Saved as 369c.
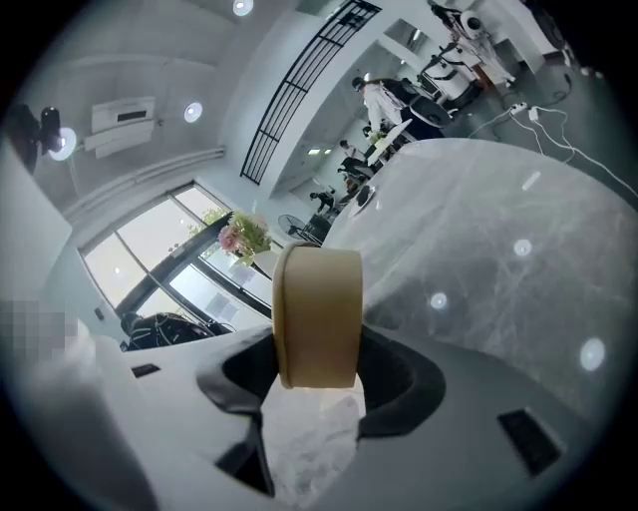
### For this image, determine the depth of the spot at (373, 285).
0.23 m

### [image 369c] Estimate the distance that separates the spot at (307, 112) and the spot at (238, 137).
2.25 m

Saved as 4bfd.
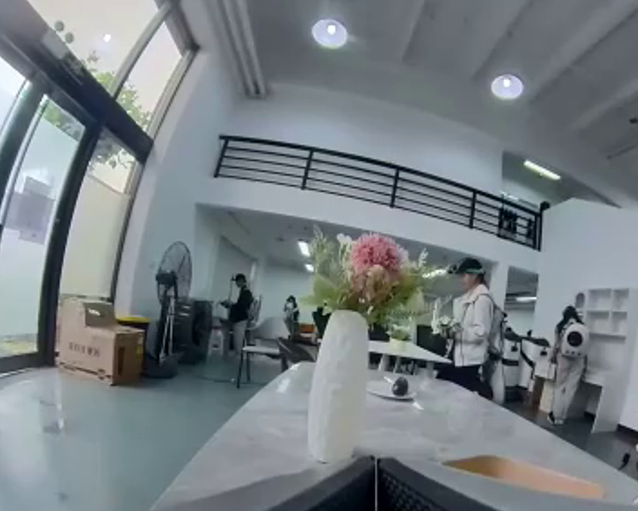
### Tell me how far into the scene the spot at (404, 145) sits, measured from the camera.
4.65 m

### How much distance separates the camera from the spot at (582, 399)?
2.20 m

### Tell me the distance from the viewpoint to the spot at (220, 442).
0.30 m

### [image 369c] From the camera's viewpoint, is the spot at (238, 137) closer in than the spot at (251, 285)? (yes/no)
No

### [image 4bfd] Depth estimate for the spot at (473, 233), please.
4.11 m

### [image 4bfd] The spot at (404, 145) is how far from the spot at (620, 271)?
3.85 m

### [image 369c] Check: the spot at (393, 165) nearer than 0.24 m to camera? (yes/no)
No

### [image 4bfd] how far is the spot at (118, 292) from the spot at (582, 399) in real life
6.02 m

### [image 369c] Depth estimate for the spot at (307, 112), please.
2.72 m

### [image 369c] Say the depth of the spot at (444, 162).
0.24 m

